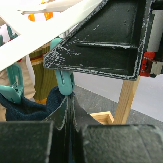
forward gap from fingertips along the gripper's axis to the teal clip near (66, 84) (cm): 0.6
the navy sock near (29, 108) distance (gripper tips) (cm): 5.4
